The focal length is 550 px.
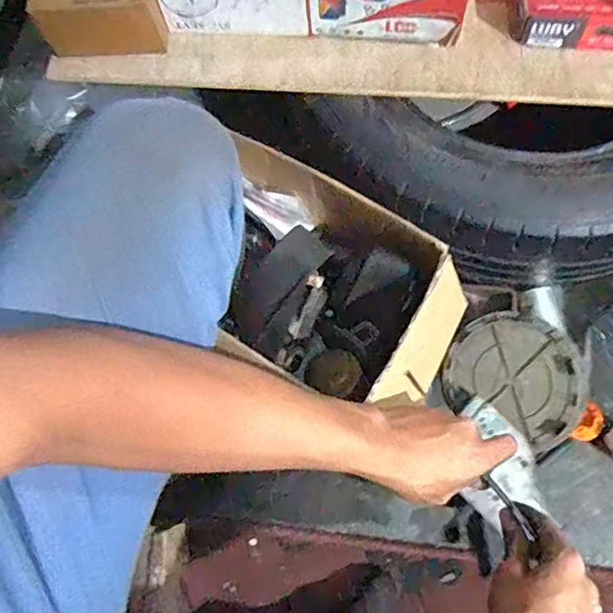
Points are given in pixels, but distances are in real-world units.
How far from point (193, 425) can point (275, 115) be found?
1.304 ft

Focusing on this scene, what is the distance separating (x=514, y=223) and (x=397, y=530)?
1.262 feet

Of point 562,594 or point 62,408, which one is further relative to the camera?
point 562,594

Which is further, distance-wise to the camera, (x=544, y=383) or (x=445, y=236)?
(x=544, y=383)

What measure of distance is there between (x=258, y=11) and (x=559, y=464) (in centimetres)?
64.1

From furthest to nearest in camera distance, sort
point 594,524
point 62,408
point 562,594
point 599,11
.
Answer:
1. point 594,524
2. point 599,11
3. point 562,594
4. point 62,408

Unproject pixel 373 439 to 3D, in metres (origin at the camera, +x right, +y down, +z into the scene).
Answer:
(0.053, 0.098, 0.442)

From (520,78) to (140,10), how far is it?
0.432m

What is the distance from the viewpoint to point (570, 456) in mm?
683

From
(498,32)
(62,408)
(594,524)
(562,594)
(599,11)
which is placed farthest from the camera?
(594,524)

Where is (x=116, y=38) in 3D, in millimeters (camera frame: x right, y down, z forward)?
(-223, -317, 622)

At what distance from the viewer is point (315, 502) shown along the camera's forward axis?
0.702 meters

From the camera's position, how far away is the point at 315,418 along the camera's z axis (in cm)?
41.7

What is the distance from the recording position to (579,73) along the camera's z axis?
589mm

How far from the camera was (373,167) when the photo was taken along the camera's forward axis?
0.609 m

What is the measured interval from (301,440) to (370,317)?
0.699ft

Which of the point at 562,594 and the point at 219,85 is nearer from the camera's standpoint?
the point at 562,594

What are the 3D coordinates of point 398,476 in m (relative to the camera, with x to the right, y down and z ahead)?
(0.074, 0.129, 0.455)

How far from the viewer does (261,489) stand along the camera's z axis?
2.288 ft

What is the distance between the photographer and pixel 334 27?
0.604m

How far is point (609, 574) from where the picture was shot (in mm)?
664

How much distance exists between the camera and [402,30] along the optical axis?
59.6 centimetres

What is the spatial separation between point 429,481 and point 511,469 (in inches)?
9.20
